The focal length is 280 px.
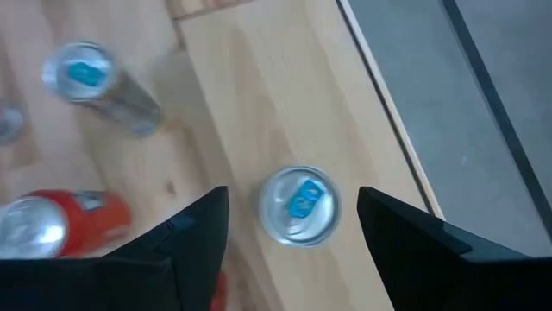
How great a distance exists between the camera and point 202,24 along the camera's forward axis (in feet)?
1.08

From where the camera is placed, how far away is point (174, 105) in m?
0.36

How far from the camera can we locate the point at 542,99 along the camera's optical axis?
56.23 inches

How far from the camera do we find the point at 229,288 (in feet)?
1.09

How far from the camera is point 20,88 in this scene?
0.34m

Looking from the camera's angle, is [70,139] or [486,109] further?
[486,109]

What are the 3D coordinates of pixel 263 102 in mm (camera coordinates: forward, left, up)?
(324, 12, 59)

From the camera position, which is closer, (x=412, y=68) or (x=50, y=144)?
(x=50, y=144)

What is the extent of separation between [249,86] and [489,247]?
291 millimetres

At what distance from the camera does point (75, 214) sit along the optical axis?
223 mm

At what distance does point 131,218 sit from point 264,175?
168 millimetres

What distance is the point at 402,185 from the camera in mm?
326

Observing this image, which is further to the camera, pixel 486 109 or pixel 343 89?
pixel 486 109

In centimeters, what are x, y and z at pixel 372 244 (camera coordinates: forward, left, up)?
(9.5, -3.3, -3.1)

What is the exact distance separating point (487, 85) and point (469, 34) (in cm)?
29.0

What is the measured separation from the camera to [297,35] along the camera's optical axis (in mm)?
342

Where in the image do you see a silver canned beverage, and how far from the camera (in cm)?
(300, 206), 17.6 cm

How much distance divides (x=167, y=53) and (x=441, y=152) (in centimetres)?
132.9
